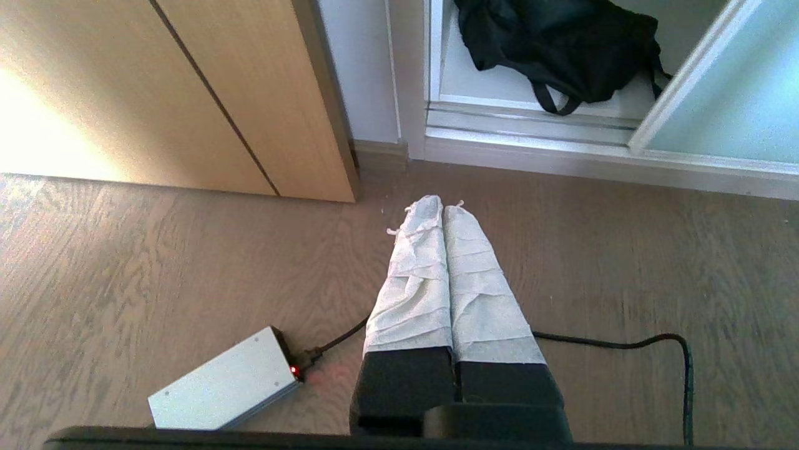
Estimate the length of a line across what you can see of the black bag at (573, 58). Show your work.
True size ≈ 38.4 cm
Edge pixels: (470, 58), (659, 58)
Apparent size = 659 - 470 = 189 px
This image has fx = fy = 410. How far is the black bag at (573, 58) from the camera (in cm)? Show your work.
Distance from the camera = focal length · true size / apparent size = 410 · 38.4 / 189 = 83.3 cm
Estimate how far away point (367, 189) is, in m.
0.832
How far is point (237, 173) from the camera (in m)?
0.747
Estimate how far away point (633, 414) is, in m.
0.636
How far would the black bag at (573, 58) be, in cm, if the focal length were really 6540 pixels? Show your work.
Distance from the camera = focal length · true size / apparent size = 6540 · 38.4 / 189 = 1328.8 cm
